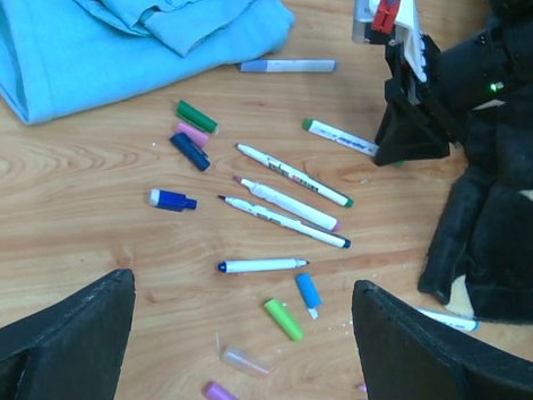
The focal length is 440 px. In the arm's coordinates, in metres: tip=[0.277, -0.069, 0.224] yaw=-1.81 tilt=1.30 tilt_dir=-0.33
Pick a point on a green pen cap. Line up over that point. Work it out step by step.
Green pen cap: pixel (275, 306)
Where the gripper would land: (150, 358)
Offset right in the picture ≈ 0.099 m
Offset up in the picture ≈ 0.048 m
Picture right, in the arm's axes = (cos(yaw), sin(yaw)) = (cos(-1.81), sin(-1.81)) = (-0.237, -0.972)
Picture up, in the arm's axes = (-sin(yaw), cos(yaw)) = (0.972, -0.237)
Move = offset right * picture right + offset up * picture up = 0.099 * (-0.237, -0.972) + 0.048 * (0.972, -0.237) = (0.023, -0.108) m
Target = tip + move = (0.277, -0.069) + (0.023, -0.108) = (0.300, -0.177) m
Distance to move = sqrt(0.023^2 + (-0.108)^2) = 0.110 m
Lined up to begin with (within 0.02 m)? 0.110 >= 0.02, so no
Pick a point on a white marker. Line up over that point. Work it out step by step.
White marker: pixel (325, 221)
Where the gripper would land: (150, 358)
Offset right in the picture ≈ 0.151 m
Offset up in the picture ≈ 0.136 m
Picture right, in the arm's axes = (cos(yaw), sin(yaw)) = (cos(-1.81), sin(-1.81)) = (-0.237, -0.972)
Picture up, in the arm's axes = (-sin(yaw), cos(yaw)) = (0.972, -0.237)
Move = offset right * picture right + offset up * picture up = 0.151 * (-0.237, -0.972) + 0.136 * (0.972, -0.237) = (0.096, -0.179) m
Target = tip + move = (0.277, -0.069) + (0.096, -0.179) = (0.373, -0.248) m
Distance to move = sqrt(0.096^2 + (-0.179)^2) = 0.203 m
Lined up to begin with (within 0.02 m)? 0.203 >= 0.02, so no
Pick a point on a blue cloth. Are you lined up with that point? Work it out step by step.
Blue cloth: pixel (71, 32)
Where the gripper would land: (150, 358)
Offset right in the picture ≈ -0.100 m
Offset up in the picture ≈ 0.258 m
Picture right, in the arm's axes = (cos(yaw), sin(yaw)) = (cos(-1.81), sin(-1.81)) = (-0.237, -0.972)
Picture up, in the arm's axes = (-sin(yaw), cos(yaw)) = (0.972, -0.237)
Move = offset right * picture right + offset up * picture up = -0.100 * (-0.237, -0.972) + 0.258 * (0.972, -0.237) = (0.274, 0.036) m
Target = tip + move = (0.277, -0.069) + (0.274, 0.036) = (0.551, -0.033) m
Distance to move = sqrt(0.274^2 + 0.036^2) = 0.276 m
Lined up (within 0.02 m)? 0.276 >= 0.02, so no
